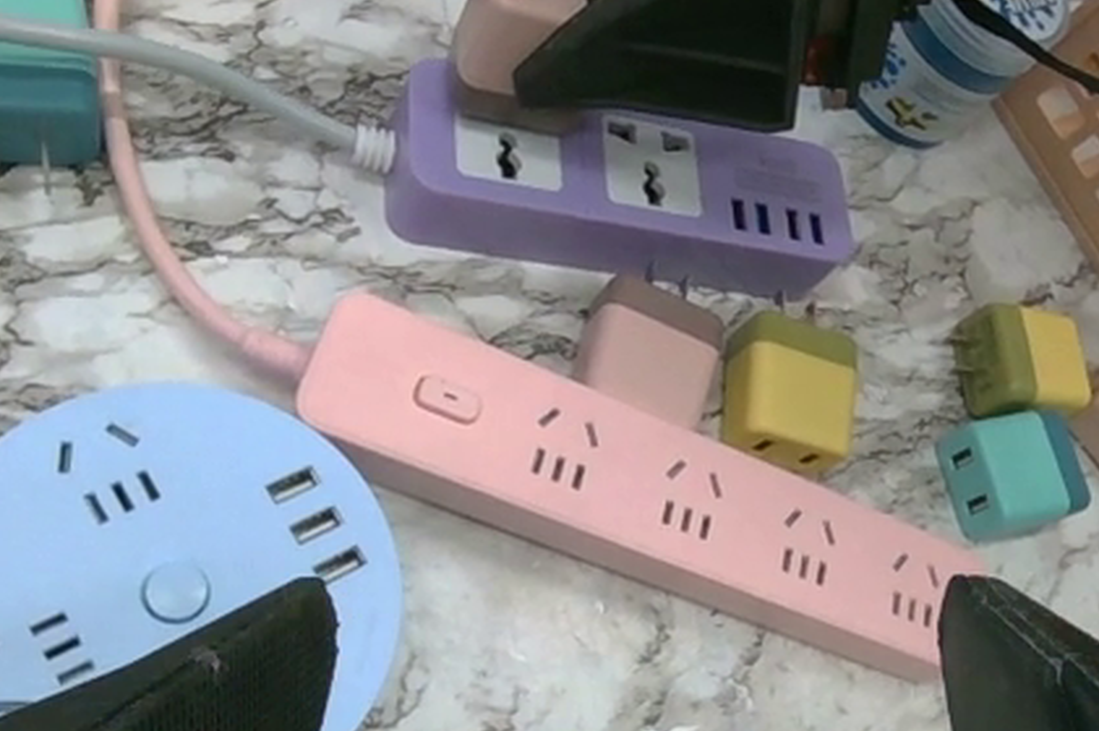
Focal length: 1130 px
Query: To move the blue round socket hub seen at (x=163, y=497) farther from the middle of the picture, which way would it have to go, right or left?
Result: left
Query: After img = np.fliplr(img), which side of the pink power strip seen at (x=463, y=426) is the plug seen at (x=646, y=356) on, right or left?
Result: left
